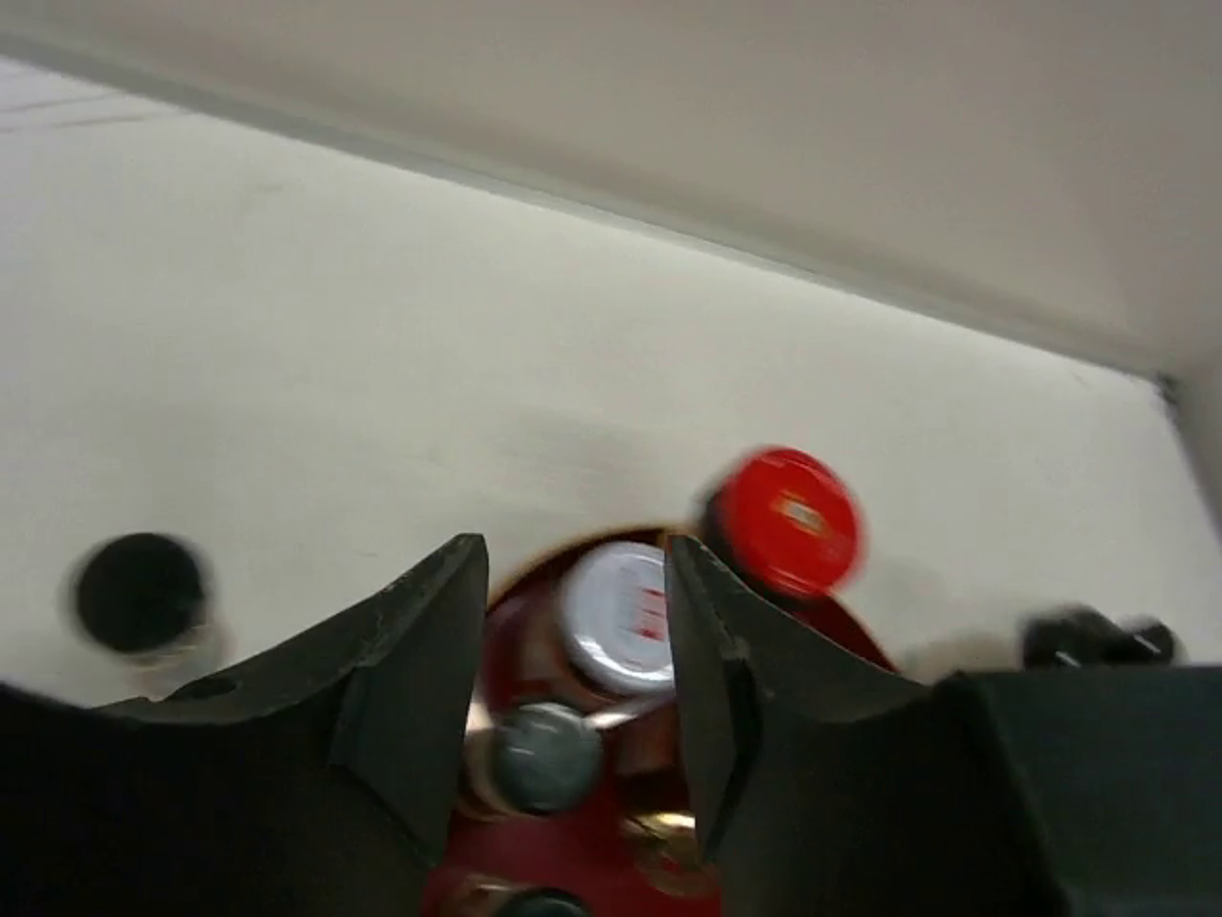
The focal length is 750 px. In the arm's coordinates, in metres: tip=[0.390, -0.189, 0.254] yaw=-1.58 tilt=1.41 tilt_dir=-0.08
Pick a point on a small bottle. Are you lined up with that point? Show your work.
Small bottle: pixel (531, 765)
Spot straight below the gripper: (395, 742)
Error right in the image ~ 0.033 m
Error up in the image ~ -0.022 m
Image right, in the arm's axes = (cos(yaw), sin(yaw)) = (cos(-1.58), sin(-1.58)) = (-0.009, -1.000)
Image up, in the arm's axes = (-sin(yaw), cos(yaw)) = (1.000, -0.009)
Move = error right * image right + error up * image up = 0.033 * (-0.009, -1.000) + (-0.022) * (1.000, -0.009) = (-0.022, -0.033) m
New position = tip + move = (0.390, -0.189) + (-0.022, -0.033) = (0.368, -0.222) m
Length of the move = sqrt((-0.022)**2 + (-0.033)**2) = 0.040 m
Lined up (within 0.02 m)? 0.040 >= 0.02, so no
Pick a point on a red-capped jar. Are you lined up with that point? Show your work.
Red-capped jar: pixel (783, 520)
Spot straight below the gripper: (395, 742)
Error right in the image ~ 0.126 m
Error up in the image ~ 0.072 m
Image right, in the arm's axes = (cos(yaw), sin(yaw)) = (cos(-1.58), sin(-1.58)) = (-0.009, -1.000)
Image up, in the arm's axes = (-sin(yaw), cos(yaw)) = (1.000, -0.009)
Move = error right * image right + error up * image up = 0.126 * (-0.009, -1.000) + 0.072 * (1.000, -0.009) = (0.071, -0.127) m
New position = tip + move = (0.390, -0.189) + (0.071, -0.127) = (0.461, -0.316) m
Length of the move = sqrt(0.071**2 + (-0.127)**2) = 0.145 m
Lined up (within 0.02 m)? 0.145 >= 0.02, so no
